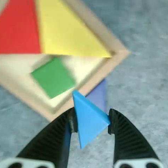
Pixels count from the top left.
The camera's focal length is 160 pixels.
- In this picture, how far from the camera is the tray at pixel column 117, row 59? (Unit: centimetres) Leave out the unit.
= 15.9
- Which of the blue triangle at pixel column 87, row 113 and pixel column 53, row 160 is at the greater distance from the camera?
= blue triangle at pixel column 87, row 113
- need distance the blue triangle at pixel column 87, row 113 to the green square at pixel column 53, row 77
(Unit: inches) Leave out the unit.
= 2.8
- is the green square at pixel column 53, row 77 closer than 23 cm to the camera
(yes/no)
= Yes
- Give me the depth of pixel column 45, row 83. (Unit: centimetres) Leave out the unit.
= 17.1
